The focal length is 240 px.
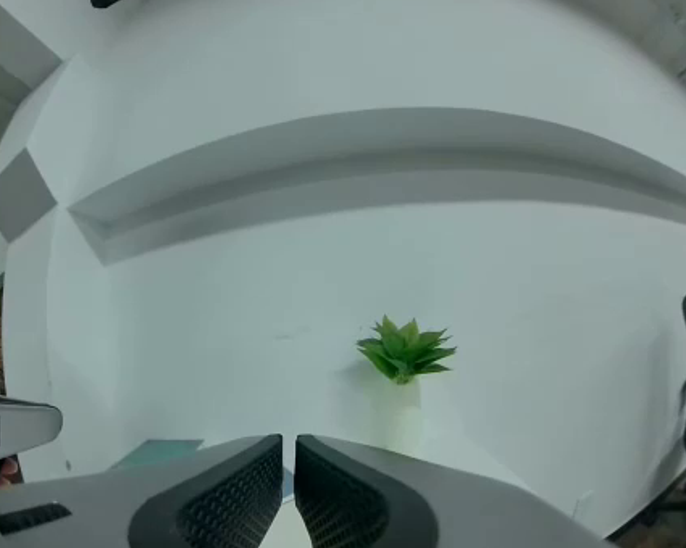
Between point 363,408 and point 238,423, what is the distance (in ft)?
0.977

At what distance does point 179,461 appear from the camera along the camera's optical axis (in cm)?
5.6

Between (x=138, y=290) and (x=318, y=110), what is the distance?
25.30 inches

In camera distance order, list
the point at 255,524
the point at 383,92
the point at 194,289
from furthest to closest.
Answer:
the point at 194,289
the point at 383,92
the point at 255,524

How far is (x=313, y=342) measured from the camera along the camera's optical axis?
521 millimetres

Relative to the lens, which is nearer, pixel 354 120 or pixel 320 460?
pixel 320 460

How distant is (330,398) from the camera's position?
0.493m

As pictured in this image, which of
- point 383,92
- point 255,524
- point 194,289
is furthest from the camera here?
point 194,289

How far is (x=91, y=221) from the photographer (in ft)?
1.683

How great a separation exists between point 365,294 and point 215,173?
47.6 cm

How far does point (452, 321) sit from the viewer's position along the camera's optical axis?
21.38 inches

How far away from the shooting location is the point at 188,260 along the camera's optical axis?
55.5 centimetres

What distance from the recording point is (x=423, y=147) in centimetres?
62.4

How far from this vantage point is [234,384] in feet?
1.603

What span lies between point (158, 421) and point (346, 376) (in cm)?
51.4

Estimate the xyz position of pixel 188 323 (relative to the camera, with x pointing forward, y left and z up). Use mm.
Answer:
(518, 381, -114)

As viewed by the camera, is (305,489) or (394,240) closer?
(305,489)

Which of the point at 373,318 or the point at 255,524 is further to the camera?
the point at 373,318

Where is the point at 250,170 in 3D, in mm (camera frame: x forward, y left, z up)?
(585, 225, 273)

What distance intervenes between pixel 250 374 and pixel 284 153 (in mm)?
532

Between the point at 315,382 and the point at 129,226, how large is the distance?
27.91 inches

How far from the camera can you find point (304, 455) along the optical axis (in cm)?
8.1

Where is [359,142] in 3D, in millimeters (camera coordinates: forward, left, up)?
(574, -45, 316)
